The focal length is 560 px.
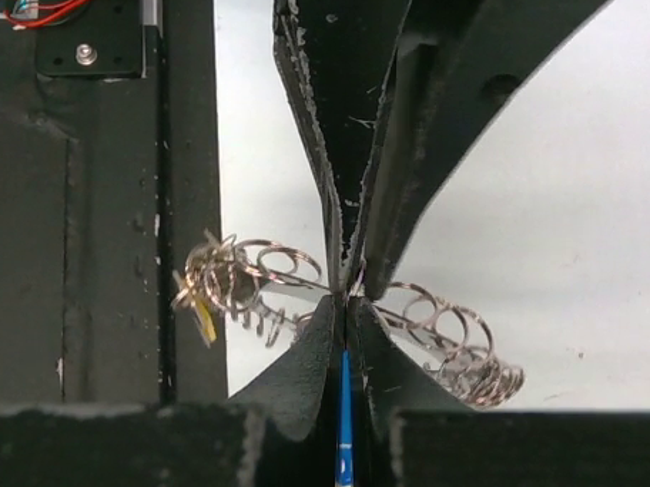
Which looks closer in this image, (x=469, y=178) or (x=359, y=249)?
(x=359, y=249)

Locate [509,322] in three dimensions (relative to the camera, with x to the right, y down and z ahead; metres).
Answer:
(0.131, 0.056, 0.390)

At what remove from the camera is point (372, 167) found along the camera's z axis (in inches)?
5.09

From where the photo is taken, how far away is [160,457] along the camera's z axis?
0.108 feet

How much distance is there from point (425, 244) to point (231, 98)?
176mm

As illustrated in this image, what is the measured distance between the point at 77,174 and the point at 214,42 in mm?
139

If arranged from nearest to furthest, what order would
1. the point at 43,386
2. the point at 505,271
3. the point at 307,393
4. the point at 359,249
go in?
the point at 307,393
the point at 359,249
the point at 43,386
the point at 505,271

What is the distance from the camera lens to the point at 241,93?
0.41 metres

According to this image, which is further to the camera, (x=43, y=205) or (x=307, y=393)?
(x=43, y=205)

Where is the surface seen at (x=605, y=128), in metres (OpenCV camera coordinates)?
(0.221, -0.090, 0.426)

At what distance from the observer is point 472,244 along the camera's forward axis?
0.40 meters

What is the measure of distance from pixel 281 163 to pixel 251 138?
2.8 centimetres

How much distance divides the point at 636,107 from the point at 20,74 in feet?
1.52

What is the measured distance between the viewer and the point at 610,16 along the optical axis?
44.6 centimetres

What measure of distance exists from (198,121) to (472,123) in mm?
322

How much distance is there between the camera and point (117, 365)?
14.38 inches

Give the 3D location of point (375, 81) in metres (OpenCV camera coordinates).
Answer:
(0.010, -0.032, 0.109)

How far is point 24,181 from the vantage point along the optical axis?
0.38 m

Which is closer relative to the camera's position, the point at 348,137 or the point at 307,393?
the point at 307,393

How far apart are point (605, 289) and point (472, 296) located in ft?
0.34

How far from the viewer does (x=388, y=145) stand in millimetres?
127

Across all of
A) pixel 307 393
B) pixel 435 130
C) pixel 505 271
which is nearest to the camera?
pixel 307 393

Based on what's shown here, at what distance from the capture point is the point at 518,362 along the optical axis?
15.16 inches
